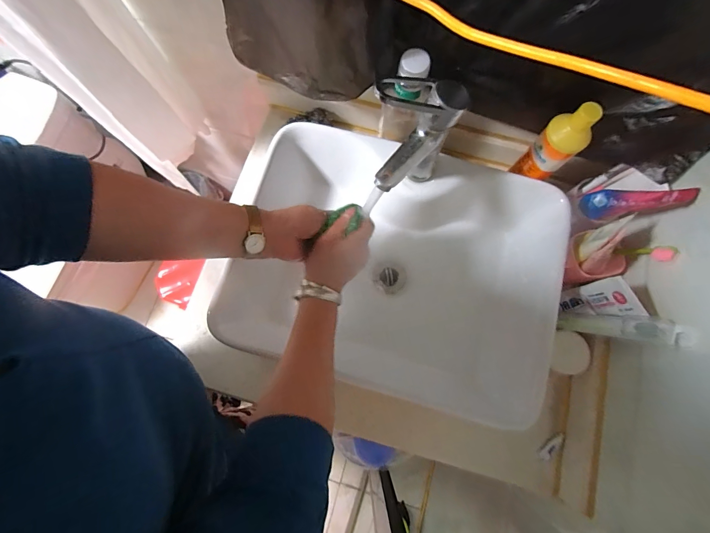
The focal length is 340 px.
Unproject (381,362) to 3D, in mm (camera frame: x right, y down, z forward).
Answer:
(41, 148, 529)

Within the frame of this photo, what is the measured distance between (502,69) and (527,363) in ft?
1.271

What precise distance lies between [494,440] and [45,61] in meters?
0.771

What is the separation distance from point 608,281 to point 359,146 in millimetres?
392

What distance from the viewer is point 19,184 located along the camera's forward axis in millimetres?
244

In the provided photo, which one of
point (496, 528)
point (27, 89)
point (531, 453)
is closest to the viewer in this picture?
point (531, 453)

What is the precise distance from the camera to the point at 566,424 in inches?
20.67

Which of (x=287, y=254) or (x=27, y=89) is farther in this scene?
(x=27, y=89)

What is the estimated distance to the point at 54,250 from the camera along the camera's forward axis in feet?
0.913

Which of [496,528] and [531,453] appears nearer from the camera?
[531,453]

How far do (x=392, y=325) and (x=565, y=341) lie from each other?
10.26 inches

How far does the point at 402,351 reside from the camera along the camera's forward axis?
53.3 centimetres

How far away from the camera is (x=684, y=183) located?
439 millimetres

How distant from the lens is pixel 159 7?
53.7 cm

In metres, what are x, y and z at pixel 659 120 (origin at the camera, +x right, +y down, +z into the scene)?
(0.359, -0.172, 0.405)

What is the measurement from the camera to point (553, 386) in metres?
0.568

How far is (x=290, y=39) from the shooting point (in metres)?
0.426

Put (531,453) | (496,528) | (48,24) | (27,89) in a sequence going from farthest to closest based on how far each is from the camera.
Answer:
(496,528) > (27,89) > (531,453) > (48,24)

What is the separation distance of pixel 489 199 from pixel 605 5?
24.6cm

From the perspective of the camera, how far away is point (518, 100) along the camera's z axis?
0.475 metres

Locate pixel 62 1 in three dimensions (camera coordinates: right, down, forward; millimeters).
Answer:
(-316, -287, 372)

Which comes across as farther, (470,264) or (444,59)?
(470,264)

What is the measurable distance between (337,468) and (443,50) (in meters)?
1.121
